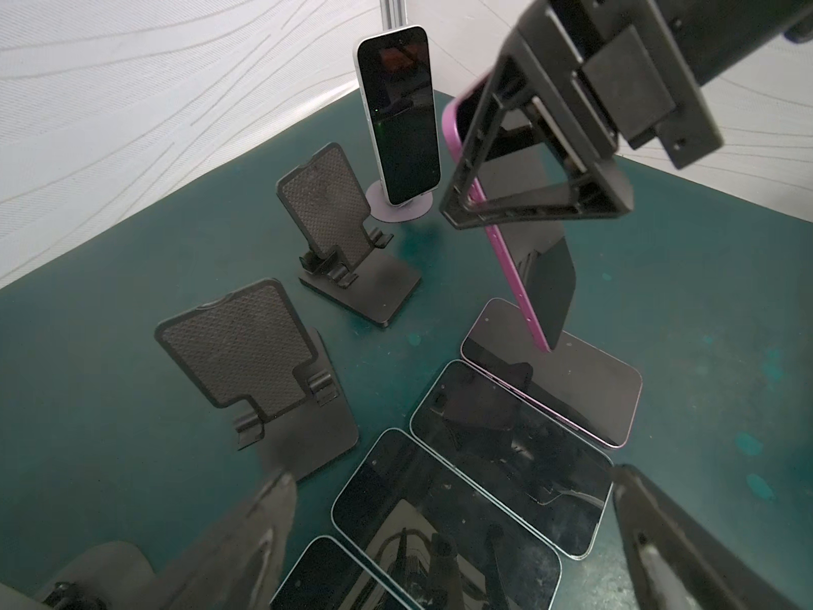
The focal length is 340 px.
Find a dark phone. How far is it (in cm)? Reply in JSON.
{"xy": [531, 462], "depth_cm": 25.3}
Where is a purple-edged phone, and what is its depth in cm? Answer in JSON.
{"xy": [531, 248], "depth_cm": 20.0}
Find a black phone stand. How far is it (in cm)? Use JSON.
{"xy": [351, 272], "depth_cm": 31.5}
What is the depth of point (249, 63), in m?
0.464
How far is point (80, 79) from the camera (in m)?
0.342
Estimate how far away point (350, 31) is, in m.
0.572
